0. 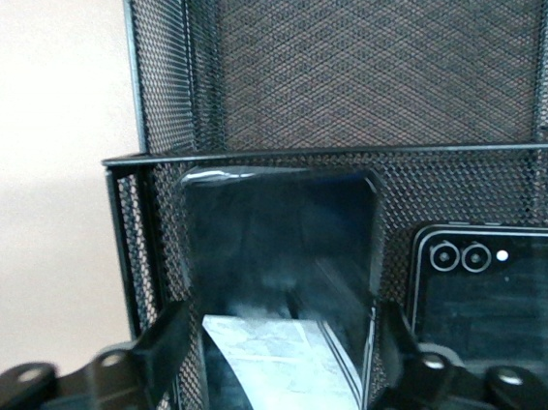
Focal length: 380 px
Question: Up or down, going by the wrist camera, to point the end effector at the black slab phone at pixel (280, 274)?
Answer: up

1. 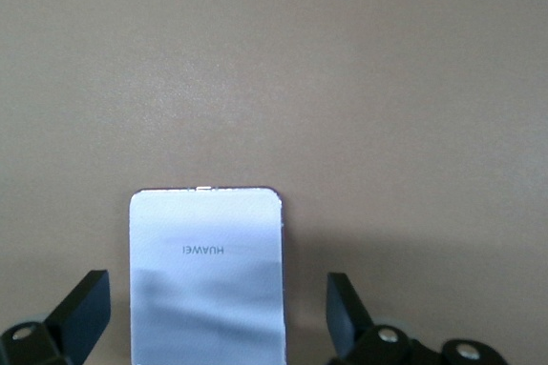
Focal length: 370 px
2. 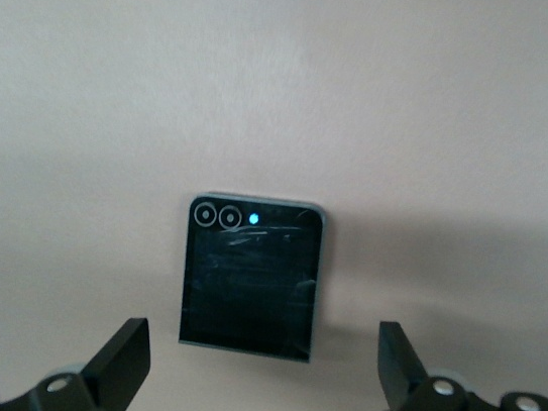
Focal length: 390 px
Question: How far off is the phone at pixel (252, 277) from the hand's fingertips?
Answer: approximately 2 in

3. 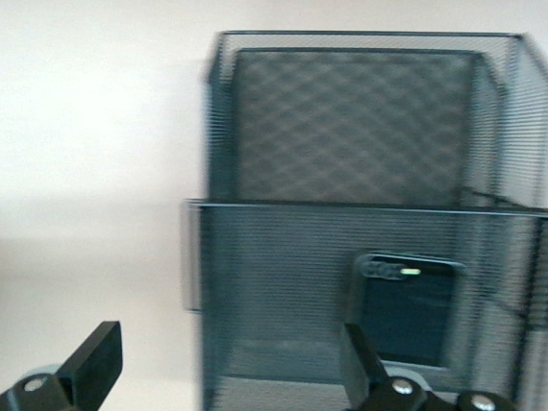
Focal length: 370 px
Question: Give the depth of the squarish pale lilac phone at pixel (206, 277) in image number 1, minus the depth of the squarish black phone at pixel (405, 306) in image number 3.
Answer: -4 in

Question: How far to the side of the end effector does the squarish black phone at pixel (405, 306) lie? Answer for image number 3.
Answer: 5 in to the right

